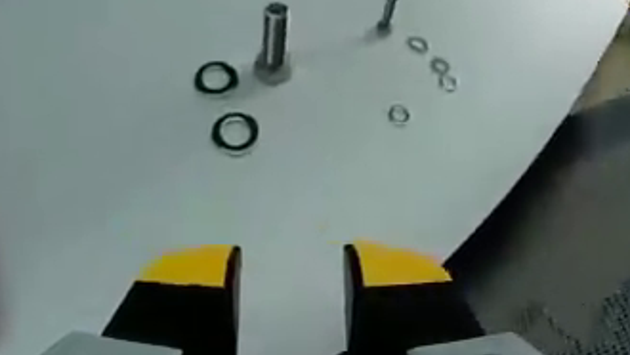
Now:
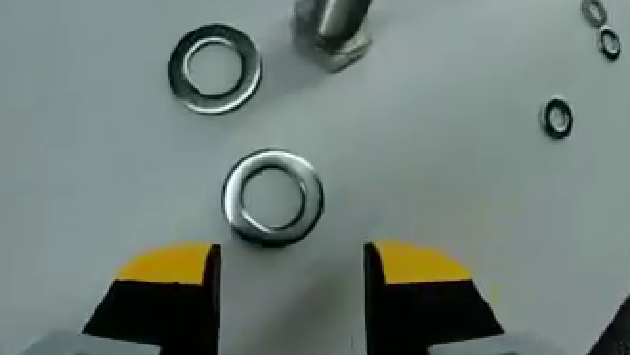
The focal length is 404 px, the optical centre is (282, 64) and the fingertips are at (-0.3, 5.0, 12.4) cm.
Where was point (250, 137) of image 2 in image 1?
[226, 107]
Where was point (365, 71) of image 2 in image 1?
[288, 86]
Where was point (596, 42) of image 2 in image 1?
[438, 82]
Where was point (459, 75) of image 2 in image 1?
[338, 90]
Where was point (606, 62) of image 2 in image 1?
[444, 92]
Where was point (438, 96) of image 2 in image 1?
[325, 98]
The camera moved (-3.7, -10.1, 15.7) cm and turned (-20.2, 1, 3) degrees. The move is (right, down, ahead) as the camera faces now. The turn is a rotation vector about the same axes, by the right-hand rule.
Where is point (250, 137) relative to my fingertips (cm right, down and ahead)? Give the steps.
In image 1: (226, 107)
Lens distortion: small
Corrected for the turn = (226, 107) rotated by (20.2, -1, -3) degrees = (216, -34)
Disparity in y = -34 - 137 = -171 px
Pixels from centre = -34 - 64 = -98 px
Depth = (focal length × move down - pixels from centre × move ahead) / disparity = (404 × (-10.1) - (-98) × 15.7) / (-171) = (-4080.4 - (-1538.6)) / (-171) = -2541.8 / (-171) = 14.9 cm
Right of the camera = (x - centre x) × depth / focal length = (250 - 282) × 14.9 / 404 = -1.2 cm
Down from the camera = (y - centre y) × depth / focal length = (137 - 64) × 14.9 / 404 = 2.7 cm
Offset = (right, down, depth) - fingertips = (-1.2, 2.7, 14.9) - (-0.3, 5.0, 12.4) = (-0.9, -2.3, 2.5) cm
If I closed now, would that point be between the fingertips? no
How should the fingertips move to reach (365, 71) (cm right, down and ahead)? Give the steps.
In image 1: (288, 86)
Lens distortion: small
Corrected for the turn = (288, 86) rotated by (20.2, -1, -3) degrees = (278, -60)
Disparity in y = -60 - 71 = -131 px
Pixels from centre = -60 - 64 = -124 px
Depth = (focal length × move down - pixels from centre × move ahead) / disparity = (404 × (-10.1) - (-124) × 15.7) / (-131) = (-4080.4 - (-1946.8)) / (-131) = -2133.6 / (-131) = 16.3 cm
Right of the camera = (x - centre x) × depth / focal length = (365 - 282) × 16.3 / 404 = 3.3 cm
Down from the camera = (y - centre y) × depth / focal length = (71 - 64) × 16.3 / 404 = 0.3 cm
Offset = (right, down, depth) - fingertips = (3.3, 0.3, 16.3) - (-0.3, 5.0, 12.4) = (3.6, -4.7, 3.9) cm
If I closed now, would that point be between the fingertips? no
